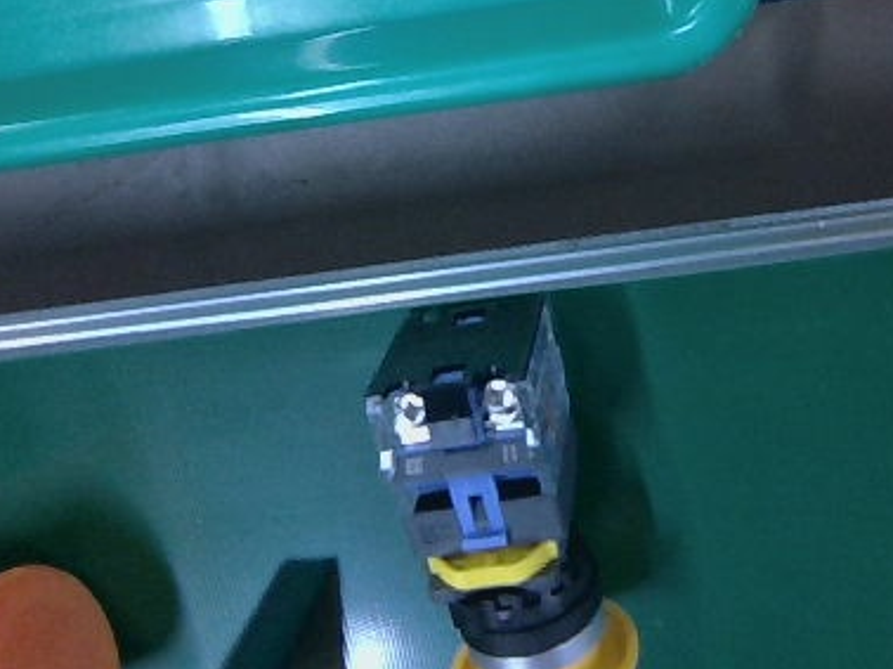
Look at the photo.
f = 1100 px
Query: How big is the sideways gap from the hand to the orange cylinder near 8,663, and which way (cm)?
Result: 13 centimeters to the left
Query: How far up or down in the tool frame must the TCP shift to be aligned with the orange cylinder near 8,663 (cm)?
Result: 5 centimeters down
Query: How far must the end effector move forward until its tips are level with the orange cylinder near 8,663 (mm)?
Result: 64 millimeters
